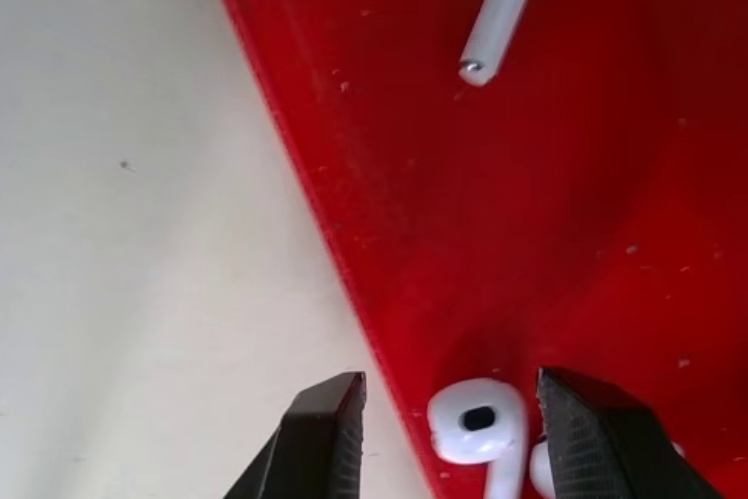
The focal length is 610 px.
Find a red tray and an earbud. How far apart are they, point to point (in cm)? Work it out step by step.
Red tray: pixel (617, 213), depth ≈ 11.7 cm
Earbud: pixel (477, 416), depth ≈ 11.2 cm
Difference across the image ≈ 4.7 cm
Depth difference = 11.7 - 11.2 = 0.5 cm
Straight-line distance = √(difference across the image² + depth difference²) = √(4.7² + 0.5²) = 4.7 cm
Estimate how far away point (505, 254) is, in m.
0.117
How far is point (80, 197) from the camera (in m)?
0.112
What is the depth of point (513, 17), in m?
0.105
